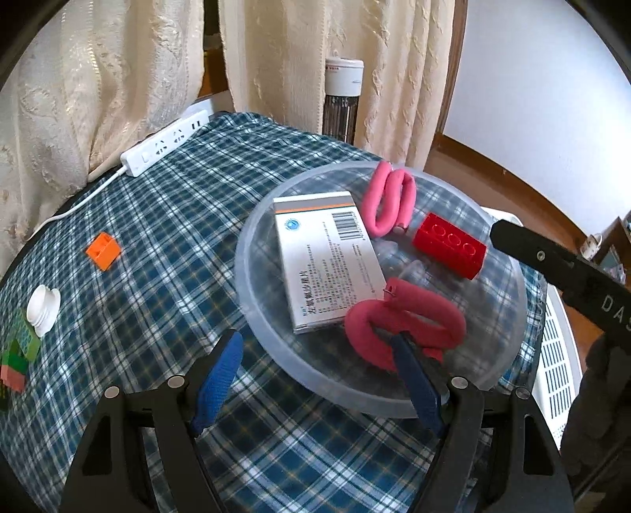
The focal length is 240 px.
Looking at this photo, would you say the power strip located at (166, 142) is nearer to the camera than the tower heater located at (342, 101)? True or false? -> True.
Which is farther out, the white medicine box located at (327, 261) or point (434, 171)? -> Point (434, 171).
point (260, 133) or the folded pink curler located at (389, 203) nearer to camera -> The folded pink curler located at (389, 203).
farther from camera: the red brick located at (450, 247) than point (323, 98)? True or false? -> False.
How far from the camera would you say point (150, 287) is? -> 0.173 m.
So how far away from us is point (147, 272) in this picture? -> 0.182 m.
